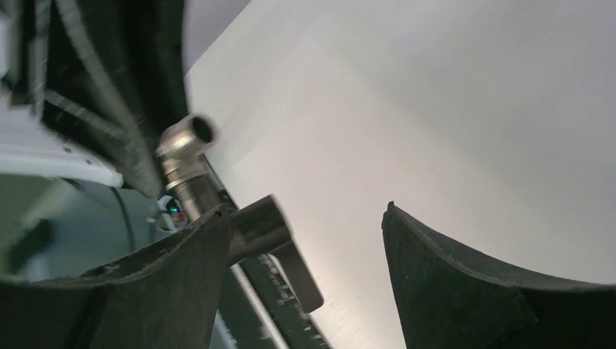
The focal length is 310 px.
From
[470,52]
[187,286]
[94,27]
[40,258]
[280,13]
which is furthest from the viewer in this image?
[40,258]

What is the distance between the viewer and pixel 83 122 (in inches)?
6.97

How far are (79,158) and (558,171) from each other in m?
0.594

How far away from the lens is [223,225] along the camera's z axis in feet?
0.432

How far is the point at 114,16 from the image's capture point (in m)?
0.152

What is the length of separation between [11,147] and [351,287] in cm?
44.9

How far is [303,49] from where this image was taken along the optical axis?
568 mm

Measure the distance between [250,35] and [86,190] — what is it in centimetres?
52.0

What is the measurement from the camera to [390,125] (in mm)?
458

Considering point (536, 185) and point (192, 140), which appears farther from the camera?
point (536, 185)

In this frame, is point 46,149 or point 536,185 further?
point 46,149

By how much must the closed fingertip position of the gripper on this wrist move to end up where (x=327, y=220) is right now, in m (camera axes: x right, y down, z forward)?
(0.026, 0.050, 0.310)

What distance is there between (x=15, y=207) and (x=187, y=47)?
61.2 centimetres

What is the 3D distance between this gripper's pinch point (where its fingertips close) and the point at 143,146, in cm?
9.4

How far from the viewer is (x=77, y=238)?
0.690m

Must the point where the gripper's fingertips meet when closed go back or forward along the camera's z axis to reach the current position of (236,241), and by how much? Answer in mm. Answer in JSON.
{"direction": "forward", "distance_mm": 20}

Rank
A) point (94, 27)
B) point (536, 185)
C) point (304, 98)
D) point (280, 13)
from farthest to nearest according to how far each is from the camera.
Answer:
point (280, 13) > point (304, 98) > point (536, 185) > point (94, 27)

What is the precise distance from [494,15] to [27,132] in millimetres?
639

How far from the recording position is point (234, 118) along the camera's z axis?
59.2 centimetres

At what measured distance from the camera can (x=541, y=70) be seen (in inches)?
15.49

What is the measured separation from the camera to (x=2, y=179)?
76.4 cm

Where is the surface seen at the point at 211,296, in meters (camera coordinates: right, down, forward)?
(-0.037, 0.045, 0.117)

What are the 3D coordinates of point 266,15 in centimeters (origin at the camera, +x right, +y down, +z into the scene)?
(-8.9, -32.3, 63.3)

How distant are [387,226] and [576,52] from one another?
0.417 m

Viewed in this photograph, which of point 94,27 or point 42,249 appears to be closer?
point 94,27

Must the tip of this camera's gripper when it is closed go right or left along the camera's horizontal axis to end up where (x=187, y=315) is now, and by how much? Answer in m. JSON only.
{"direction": "left", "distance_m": 0.036}

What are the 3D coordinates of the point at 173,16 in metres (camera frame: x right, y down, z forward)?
(-0.079, -0.091, 0.179)
